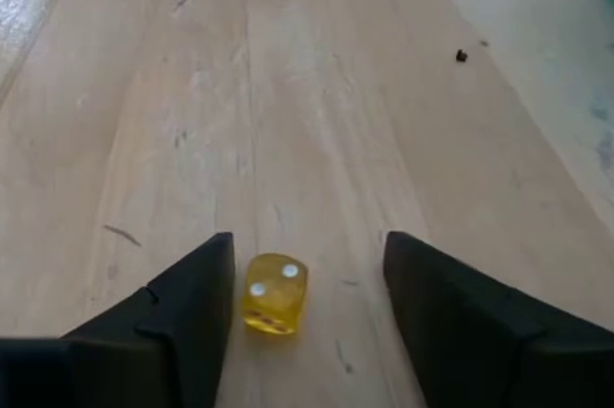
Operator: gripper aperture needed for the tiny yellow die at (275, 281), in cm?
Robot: 1.3 cm
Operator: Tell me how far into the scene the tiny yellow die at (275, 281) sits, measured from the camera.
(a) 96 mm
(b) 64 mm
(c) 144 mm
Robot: (a) 96 mm
